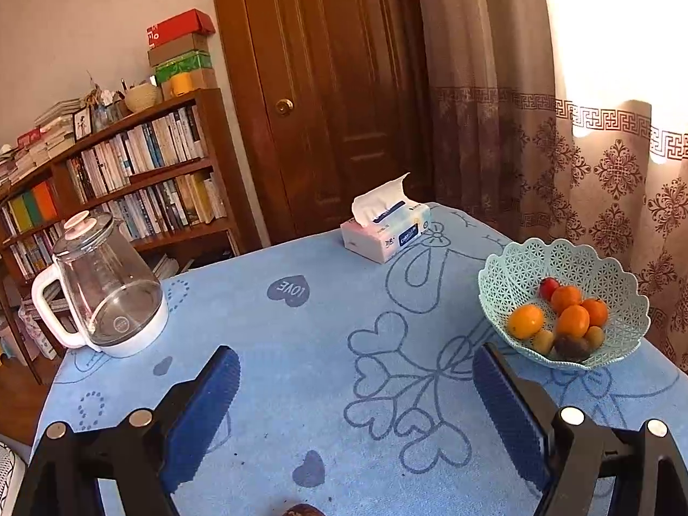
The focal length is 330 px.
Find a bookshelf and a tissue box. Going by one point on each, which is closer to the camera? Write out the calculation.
Bookshelf: at (128, 191), depth ≈ 112.9 cm
Tissue box: at (402, 223), depth ≈ 51.8 cm
Comparison: 51.8 < 112.9
Closer to the camera: tissue box
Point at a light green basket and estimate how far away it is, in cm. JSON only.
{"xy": [511, 274], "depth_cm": 39.8}
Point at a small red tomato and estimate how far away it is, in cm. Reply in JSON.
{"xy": [547, 287], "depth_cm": 37.0}
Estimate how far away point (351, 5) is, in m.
1.069
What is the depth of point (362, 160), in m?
1.401
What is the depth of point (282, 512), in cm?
21.6
